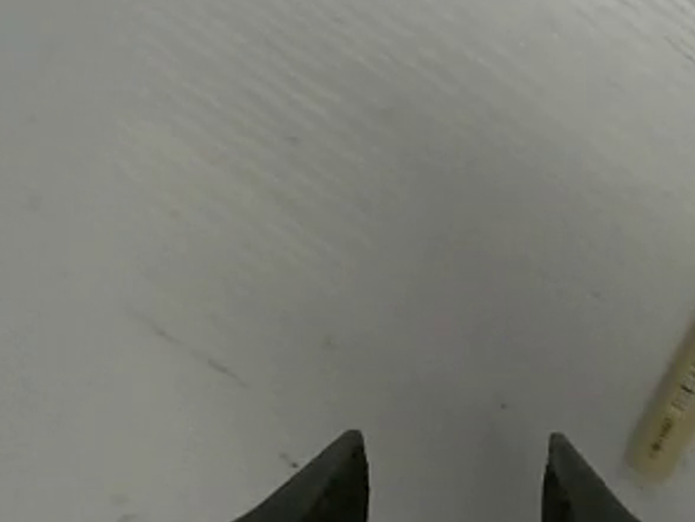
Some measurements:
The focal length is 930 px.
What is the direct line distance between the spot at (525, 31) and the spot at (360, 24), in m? Approximately 0.038 m
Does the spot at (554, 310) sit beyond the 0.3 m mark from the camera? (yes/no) No
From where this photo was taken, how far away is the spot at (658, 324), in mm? Approximately 220 mm
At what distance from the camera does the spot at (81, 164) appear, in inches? Approximately 9.5 in
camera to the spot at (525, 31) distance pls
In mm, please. Approximately 211 mm
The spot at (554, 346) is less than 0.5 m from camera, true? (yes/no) Yes
